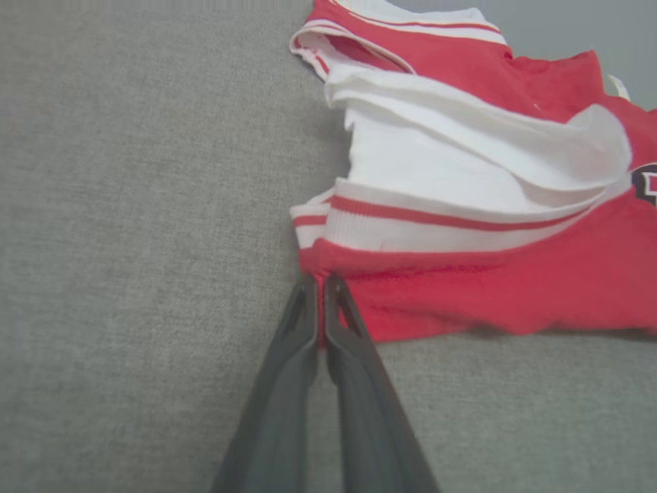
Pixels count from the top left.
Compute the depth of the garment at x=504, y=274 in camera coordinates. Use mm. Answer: approximately 129mm
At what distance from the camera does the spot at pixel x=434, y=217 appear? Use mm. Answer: approximately 106mm
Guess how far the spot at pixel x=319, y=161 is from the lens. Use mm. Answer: approximately 146mm
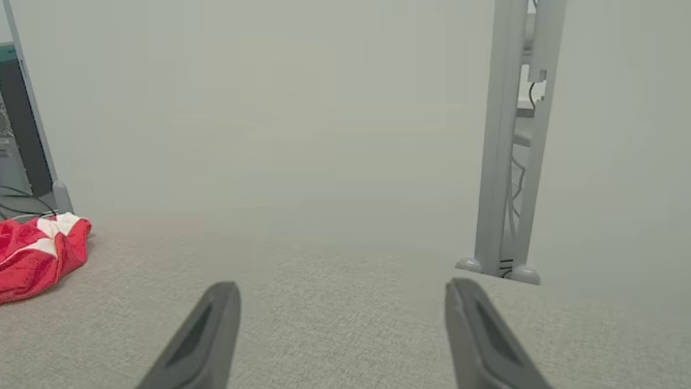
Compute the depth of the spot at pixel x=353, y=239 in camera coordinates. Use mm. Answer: approximately 812mm
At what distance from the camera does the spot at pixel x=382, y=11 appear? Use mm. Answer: approximately 683mm
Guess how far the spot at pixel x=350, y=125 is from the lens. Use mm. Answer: approximately 757mm
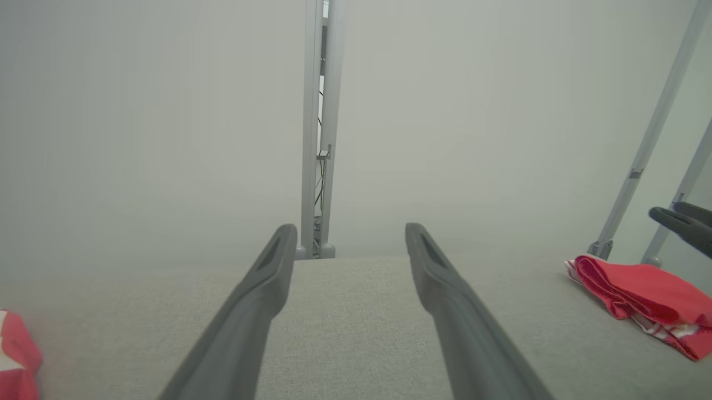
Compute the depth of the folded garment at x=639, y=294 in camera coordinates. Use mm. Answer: approximately 326mm
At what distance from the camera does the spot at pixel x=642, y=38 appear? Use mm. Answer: approximately 677mm
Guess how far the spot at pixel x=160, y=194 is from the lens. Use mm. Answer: approximately 571mm
